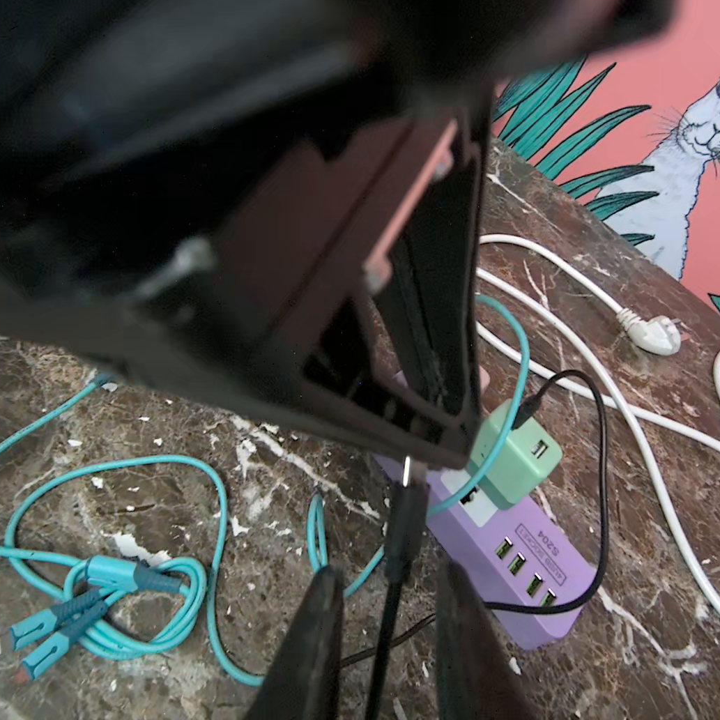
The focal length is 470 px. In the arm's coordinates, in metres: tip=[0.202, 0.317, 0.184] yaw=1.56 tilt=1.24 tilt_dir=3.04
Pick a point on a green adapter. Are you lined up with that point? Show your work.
Green adapter: pixel (532, 454)
Spot straight below the gripper: (284, 701)
Gap right in the image: about 0.104 m
Gap up in the image: about 0.091 m
Image right, in the arm's axes = (cos(yaw), sin(yaw)) = (cos(1.56), sin(1.56)) = (0.011, 1.000)
Image up, in the arm's axes = (-sin(yaw), cos(yaw)) = (-1.000, 0.011)
Move = gap right * image right + gap up * image up = 0.104 * (0.011, 1.000) + 0.091 * (-1.000, 0.011) = (-0.090, 0.105) m
New position = tip + move = (0.202, 0.317) + (-0.090, 0.105) = (0.112, 0.422) m
Distance to move = sqrt((-0.090)^2 + 0.105^2) = 0.138 m
Lined up (within 0.02 m)? 0.138 >= 0.02, so no
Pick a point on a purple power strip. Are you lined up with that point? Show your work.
Purple power strip: pixel (518, 532)
Spot straight below the gripper: (284, 701)
Gap right in the image: about 0.115 m
Gap up in the image: about 0.072 m
Image right, in the arm's axes = (cos(yaw), sin(yaw)) = (cos(1.56), sin(1.56)) = (0.011, 1.000)
Image up, in the arm's axes = (-sin(yaw), cos(yaw)) = (-1.000, 0.011)
Move = gap right * image right + gap up * image up = 0.115 * (0.011, 1.000) + 0.072 * (-1.000, 0.011) = (-0.071, 0.116) m
New position = tip + move = (0.202, 0.317) + (-0.071, 0.116) = (0.131, 0.433) m
Distance to move = sqrt((-0.071)^2 + 0.116^2) = 0.136 m
Lined up (within 0.02 m)? 0.136 >= 0.02, so no
